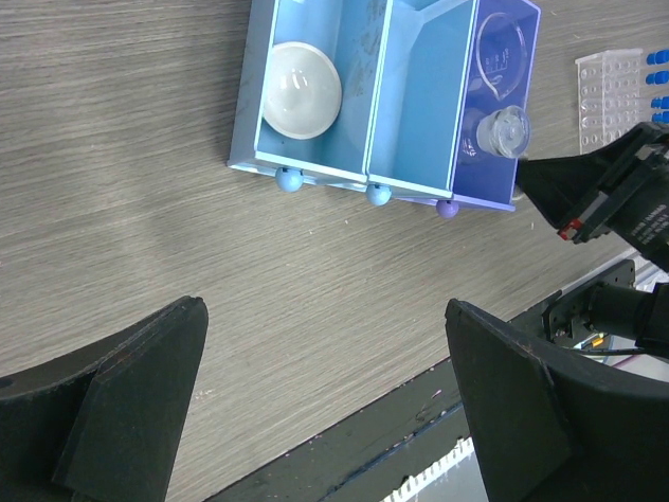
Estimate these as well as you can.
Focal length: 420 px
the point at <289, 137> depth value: 29.0 centimeters
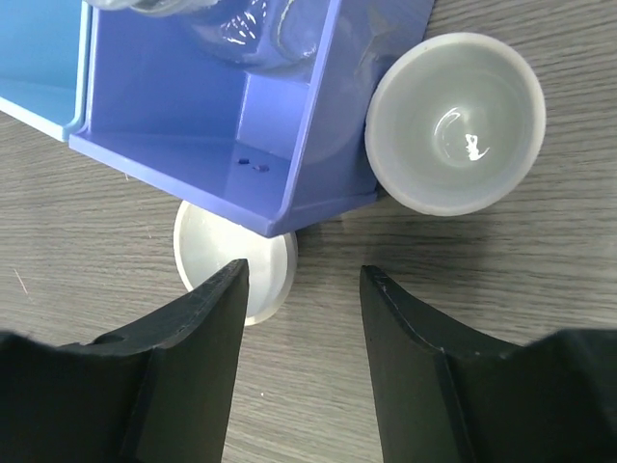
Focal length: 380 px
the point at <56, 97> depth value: 14.5 centimeters
